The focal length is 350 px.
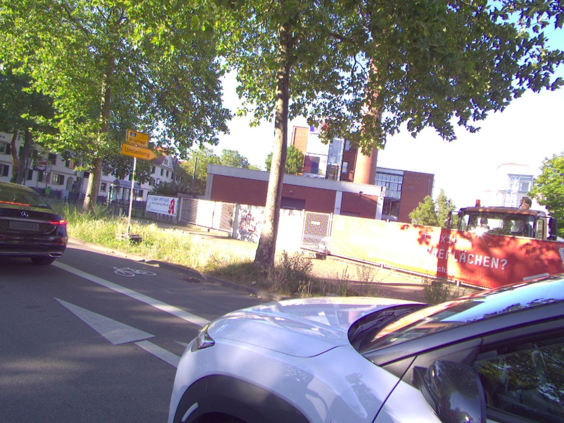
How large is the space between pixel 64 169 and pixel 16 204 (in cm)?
6147

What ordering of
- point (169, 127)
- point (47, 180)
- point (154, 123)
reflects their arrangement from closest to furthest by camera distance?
point (154, 123)
point (169, 127)
point (47, 180)

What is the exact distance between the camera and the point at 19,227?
5.70 m

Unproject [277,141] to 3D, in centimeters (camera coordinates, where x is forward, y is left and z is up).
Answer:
(813, 14, 156)

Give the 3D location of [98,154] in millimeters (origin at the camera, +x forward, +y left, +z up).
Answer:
(16082, 8369, 2489)

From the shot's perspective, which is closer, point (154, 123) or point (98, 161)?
point (98, 161)

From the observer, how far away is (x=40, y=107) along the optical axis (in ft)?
105

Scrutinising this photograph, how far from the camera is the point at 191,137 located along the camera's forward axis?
64.7 ft

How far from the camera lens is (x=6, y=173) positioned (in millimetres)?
49971

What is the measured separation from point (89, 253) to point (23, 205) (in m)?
3.35

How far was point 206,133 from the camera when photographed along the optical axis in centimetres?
2025

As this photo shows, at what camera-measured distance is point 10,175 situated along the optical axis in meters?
50.5

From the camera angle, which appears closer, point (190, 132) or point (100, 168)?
point (100, 168)

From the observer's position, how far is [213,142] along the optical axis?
18.6 meters

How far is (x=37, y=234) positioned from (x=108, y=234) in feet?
20.5

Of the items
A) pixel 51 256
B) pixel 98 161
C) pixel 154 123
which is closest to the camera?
pixel 51 256

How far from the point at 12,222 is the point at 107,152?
37.3 ft

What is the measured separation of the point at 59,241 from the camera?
6.13 meters

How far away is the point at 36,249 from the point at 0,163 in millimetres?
56065

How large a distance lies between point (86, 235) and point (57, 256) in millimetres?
5732

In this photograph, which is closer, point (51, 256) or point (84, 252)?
point (51, 256)

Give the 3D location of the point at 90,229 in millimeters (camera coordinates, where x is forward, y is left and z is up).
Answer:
(11953, 6549, -603)

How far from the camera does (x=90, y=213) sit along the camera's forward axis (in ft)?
43.6
